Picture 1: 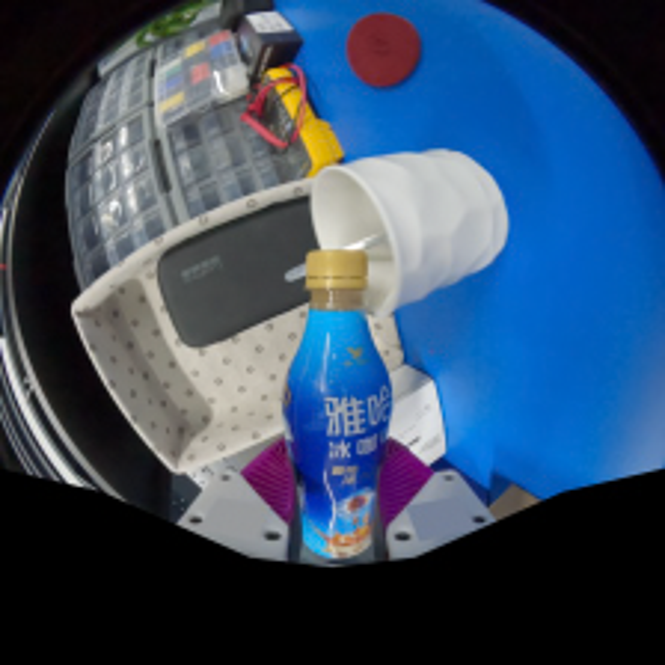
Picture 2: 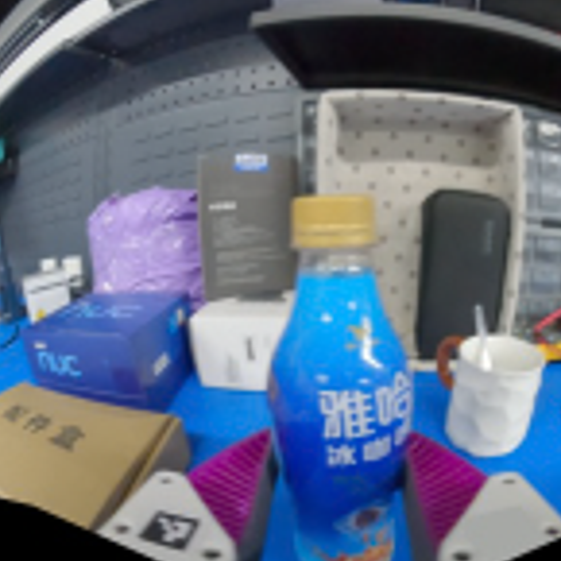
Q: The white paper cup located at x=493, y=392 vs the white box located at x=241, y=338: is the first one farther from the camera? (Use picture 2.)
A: no
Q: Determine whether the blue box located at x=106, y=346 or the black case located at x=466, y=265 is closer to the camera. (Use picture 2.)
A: the blue box
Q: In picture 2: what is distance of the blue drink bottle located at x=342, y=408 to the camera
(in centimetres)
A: 11 centimetres
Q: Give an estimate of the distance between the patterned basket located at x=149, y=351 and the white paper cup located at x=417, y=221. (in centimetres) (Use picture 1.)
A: 34 centimetres
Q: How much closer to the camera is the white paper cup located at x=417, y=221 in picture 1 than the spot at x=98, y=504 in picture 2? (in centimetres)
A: 5 centimetres
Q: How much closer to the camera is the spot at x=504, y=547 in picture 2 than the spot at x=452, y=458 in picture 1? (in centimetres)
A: 28 centimetres
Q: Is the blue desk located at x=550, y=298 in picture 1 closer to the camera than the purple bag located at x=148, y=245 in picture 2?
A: yes
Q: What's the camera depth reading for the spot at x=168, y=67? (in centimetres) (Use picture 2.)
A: 66 centimetres
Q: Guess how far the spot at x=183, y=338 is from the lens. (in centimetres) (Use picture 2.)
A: 43 centimetres
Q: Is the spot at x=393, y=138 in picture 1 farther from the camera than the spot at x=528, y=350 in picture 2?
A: no
